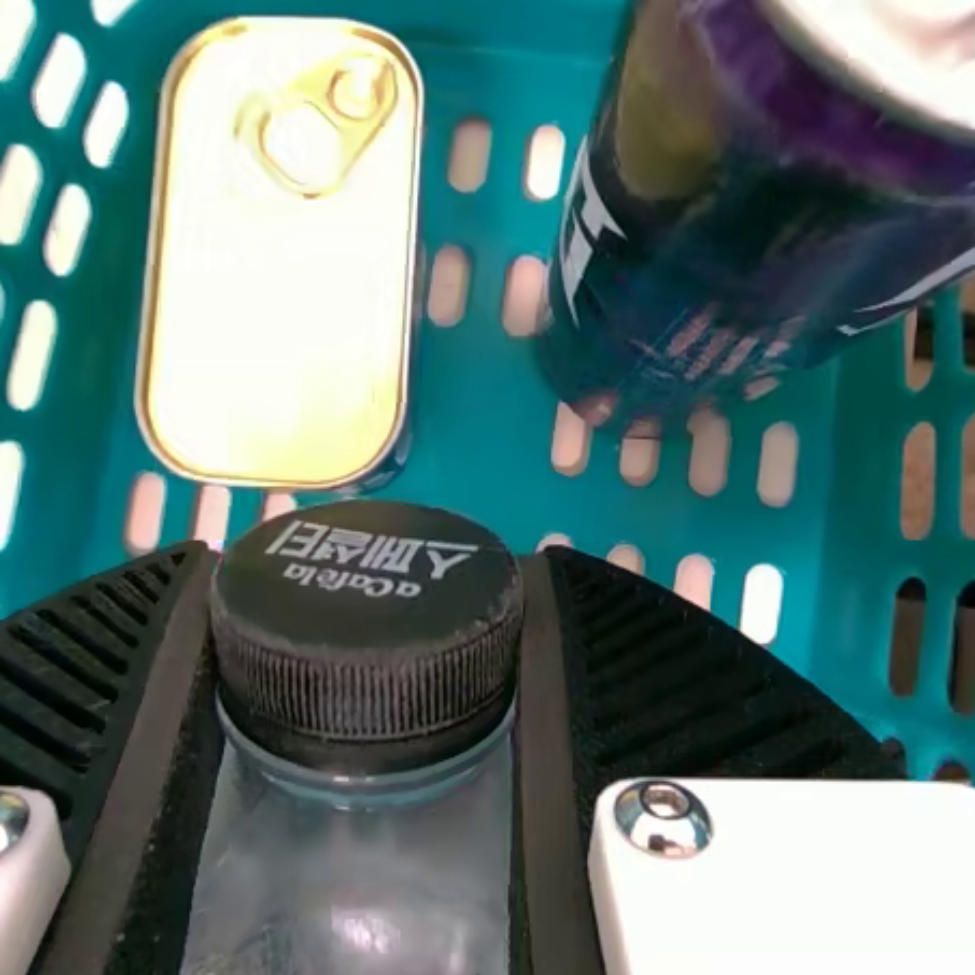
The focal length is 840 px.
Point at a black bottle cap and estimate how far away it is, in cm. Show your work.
Position in the image: (364, 618)
Edge pixels: (216, 638), (517, 638)
Span in pixels = 517 − 216 = 301 px
Real span ≈ 3.6 cm
Depth = focal length × real span / span in pixels = 840 × 3.6 / 301 = 10.0 cm
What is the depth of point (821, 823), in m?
0.066
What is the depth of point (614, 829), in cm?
6.6
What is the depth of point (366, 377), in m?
0.173
